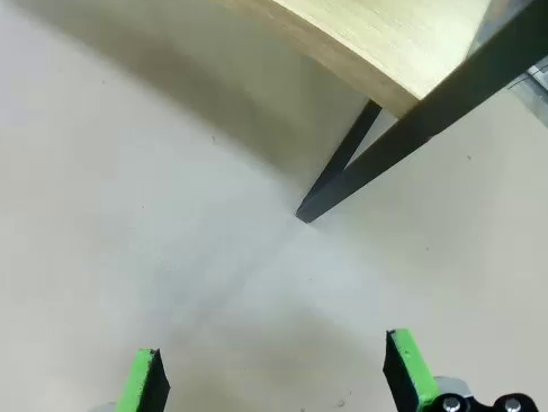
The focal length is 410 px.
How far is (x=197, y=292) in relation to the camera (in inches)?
9.56

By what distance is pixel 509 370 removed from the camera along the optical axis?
0.264m

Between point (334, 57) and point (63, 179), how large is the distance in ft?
0.666

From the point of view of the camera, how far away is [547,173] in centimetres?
30.9

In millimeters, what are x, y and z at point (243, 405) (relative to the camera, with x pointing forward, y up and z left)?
(232, -125, 19)

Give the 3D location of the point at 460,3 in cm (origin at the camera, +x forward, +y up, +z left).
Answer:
(11.8, 7.0, -6.4)

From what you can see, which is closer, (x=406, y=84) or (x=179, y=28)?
(x=406, y=84)

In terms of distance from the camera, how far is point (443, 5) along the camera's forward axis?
4.56 inches

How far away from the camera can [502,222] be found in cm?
28.9

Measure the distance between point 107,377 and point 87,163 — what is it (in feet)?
0.457

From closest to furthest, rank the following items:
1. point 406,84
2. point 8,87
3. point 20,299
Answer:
point 406,84 < point 20,299 < point 8,87

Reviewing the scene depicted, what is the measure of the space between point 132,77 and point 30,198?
0.359ft

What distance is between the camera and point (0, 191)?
0.767 ft

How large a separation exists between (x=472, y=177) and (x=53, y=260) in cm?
30.8

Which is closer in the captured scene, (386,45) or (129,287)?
(386,45)

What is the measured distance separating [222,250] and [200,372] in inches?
3.06

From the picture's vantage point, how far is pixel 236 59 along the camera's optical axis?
11.00 inches

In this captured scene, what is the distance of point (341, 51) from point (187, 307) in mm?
182

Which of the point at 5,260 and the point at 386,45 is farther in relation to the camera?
the point at 5,260

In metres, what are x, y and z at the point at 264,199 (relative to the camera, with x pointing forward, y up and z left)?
(0.262, 0.004, 0.006)

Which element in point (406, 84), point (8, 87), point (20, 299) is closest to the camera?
point (406, 84)

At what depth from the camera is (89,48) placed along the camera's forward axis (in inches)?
10.41

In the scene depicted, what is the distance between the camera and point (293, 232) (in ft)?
0.853
